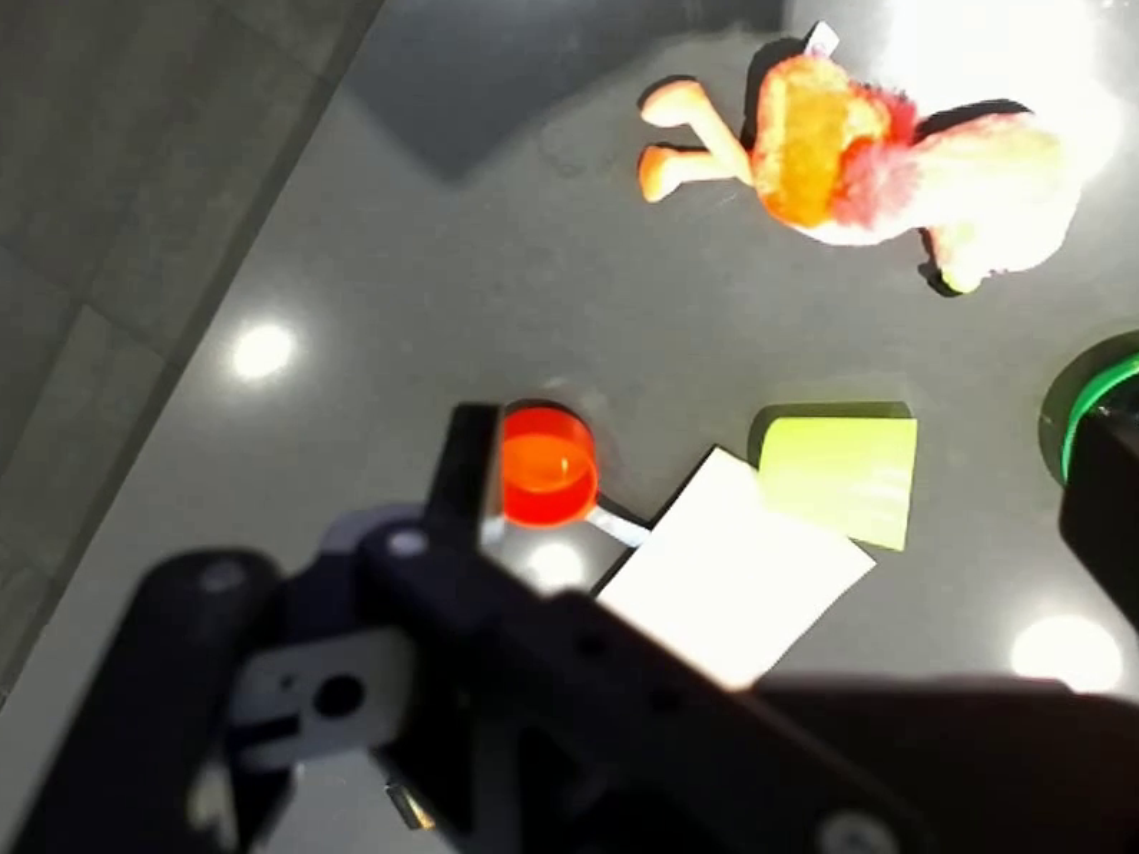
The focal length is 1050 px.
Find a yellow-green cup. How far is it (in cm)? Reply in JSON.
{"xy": [847, 466], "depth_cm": 60.1}
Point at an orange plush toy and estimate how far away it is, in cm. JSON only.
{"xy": [813, 161], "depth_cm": 53.0}
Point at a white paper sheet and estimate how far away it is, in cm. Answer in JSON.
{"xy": [741, 573], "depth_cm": 69.8}
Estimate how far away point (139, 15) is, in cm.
163.3
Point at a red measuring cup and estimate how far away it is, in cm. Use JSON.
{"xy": [546, 466], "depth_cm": 68.5}
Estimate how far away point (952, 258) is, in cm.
55.1
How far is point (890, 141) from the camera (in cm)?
53.0
